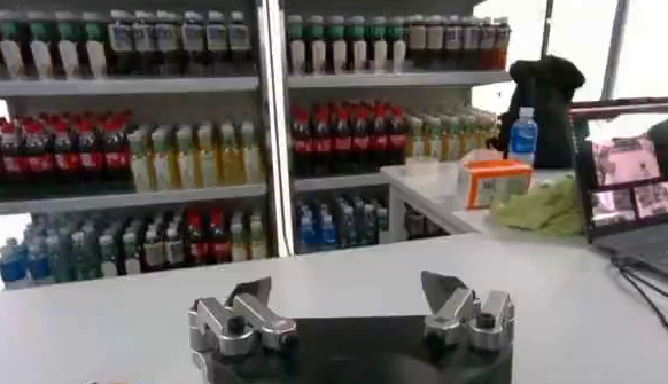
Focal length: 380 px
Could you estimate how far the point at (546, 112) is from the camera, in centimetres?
118.8 cm
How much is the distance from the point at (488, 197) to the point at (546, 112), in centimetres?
54.7 cm
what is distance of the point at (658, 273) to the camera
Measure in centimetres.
54.0 cm
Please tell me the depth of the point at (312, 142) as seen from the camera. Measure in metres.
1.375 m
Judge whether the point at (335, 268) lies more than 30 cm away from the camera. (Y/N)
Y
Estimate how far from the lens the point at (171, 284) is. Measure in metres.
0.540 m
